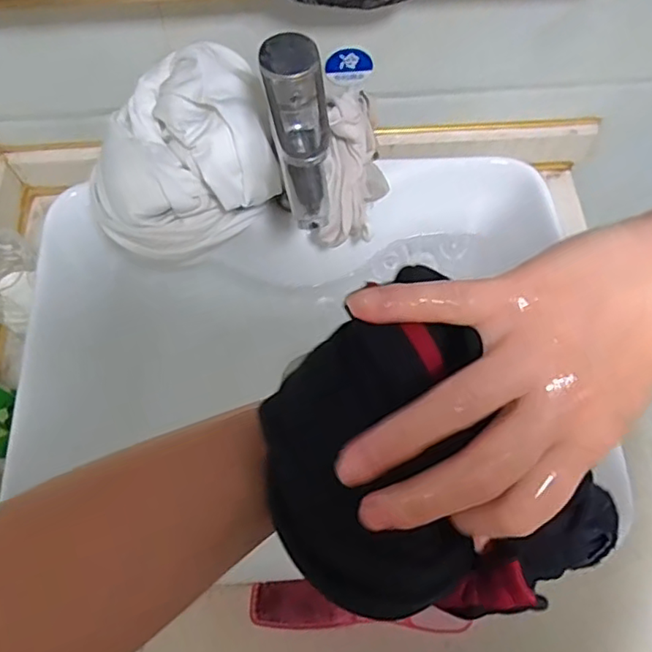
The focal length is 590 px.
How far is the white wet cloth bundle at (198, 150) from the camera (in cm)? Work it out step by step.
Edges: (186, 47), (186, 257)
Real size ≈ 18.5 cm
Size in pixels = 257 − 47 = 210 px
Distance = focal length × real size ÷ size in pixels = 590 × 18.5 ÷ 210 = 52.0 cm
